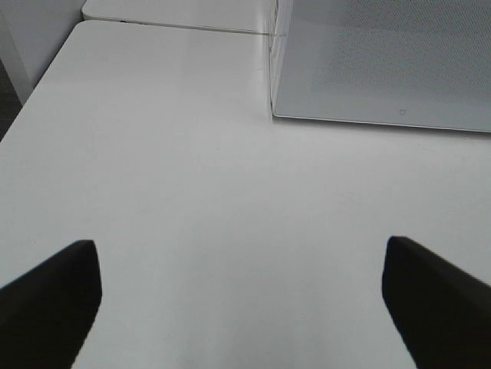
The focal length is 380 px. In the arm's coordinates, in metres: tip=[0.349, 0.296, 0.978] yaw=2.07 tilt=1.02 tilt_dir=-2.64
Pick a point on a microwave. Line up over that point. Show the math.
Microwave: at (384, 61)
Where the gripper would land: below the picture
Gap right in the picture ≈ 0.172 m
Gap up in the picture ≈ 0.325 m
Picture right, in the arm's axes = (cos(yaw), sin(yaw)) = (cos(2.07), sin(2.07)) = (-0.479, 0.878)
Picture up, in the arm's axes = (-sin(yaw), cos(yaw)) = (-0.878, -0.479)
Move = gap right × picture right + gap up × picture up = 0.172 × (-0.479, 0.878) + 0.325 × (-0.878, -0.479) = (-0.368, -0.005) m
Goal = tip + move = (0.349, 0.296) + (-0.368, -0.005) = (-0.019, 0.291) m
Length of the move = √((-0.368)² + (-0.005)²) = 0.368 m
Lined up already (within 0.02 m)? 0.368 ≥ 0.02, so no
